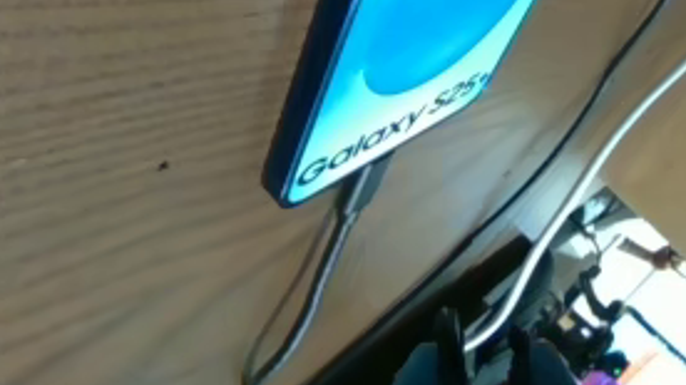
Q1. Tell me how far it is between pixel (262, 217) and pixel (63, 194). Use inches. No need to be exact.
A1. 3

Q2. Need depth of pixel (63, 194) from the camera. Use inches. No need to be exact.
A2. 5

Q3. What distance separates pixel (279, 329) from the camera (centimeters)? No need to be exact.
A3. 31

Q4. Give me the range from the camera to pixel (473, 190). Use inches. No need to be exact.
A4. 15

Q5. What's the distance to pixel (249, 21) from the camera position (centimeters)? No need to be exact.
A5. 13

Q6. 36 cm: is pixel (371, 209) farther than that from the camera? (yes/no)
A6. No.

